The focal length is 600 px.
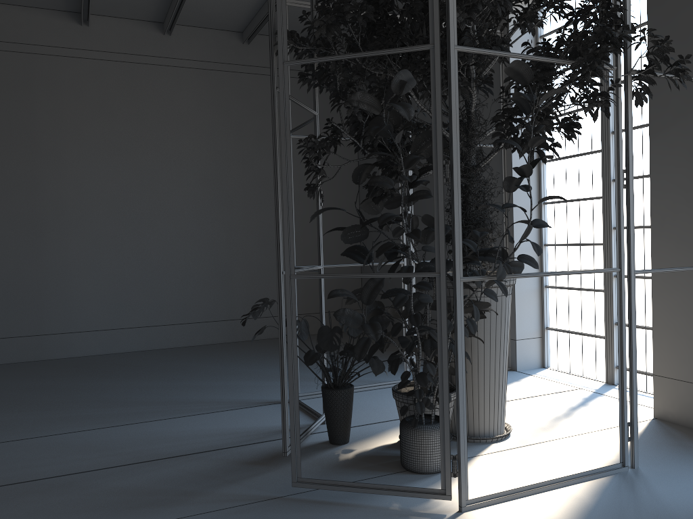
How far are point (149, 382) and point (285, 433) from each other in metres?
2.88

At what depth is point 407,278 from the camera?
3.04 meters

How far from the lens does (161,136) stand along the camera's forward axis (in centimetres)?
795

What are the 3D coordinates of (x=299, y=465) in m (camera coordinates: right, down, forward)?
(-0.25, 1.08, 3.13)

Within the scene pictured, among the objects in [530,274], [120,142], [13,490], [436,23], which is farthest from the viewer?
[120,142]

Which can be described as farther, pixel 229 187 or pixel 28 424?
pixel 229 187

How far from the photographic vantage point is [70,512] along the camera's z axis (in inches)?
120

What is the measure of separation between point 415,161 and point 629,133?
132 centimetres

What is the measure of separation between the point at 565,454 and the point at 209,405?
2.84 meters

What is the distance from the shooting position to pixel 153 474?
11.6ft

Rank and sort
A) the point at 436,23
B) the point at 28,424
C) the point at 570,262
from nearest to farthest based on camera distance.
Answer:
the point at 436,23, the point at 28,424, the point at 570,262

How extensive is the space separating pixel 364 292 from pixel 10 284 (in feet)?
19.4

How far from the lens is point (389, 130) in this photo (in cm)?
292

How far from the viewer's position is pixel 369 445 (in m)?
3.93

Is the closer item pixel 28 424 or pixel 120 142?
pixel 28 424

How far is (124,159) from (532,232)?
16.9 feet

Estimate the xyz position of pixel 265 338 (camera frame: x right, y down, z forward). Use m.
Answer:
(-1.15, 1.13, 8.57)

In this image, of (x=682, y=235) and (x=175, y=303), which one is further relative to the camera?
(x=175, y=303)

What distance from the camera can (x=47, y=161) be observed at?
24.3ft

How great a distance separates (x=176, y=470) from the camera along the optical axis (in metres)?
3.59

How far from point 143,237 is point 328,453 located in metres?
5.04

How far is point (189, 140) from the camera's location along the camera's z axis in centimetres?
811

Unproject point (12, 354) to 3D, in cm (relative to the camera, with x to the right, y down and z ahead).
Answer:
(-405, 115, 727)
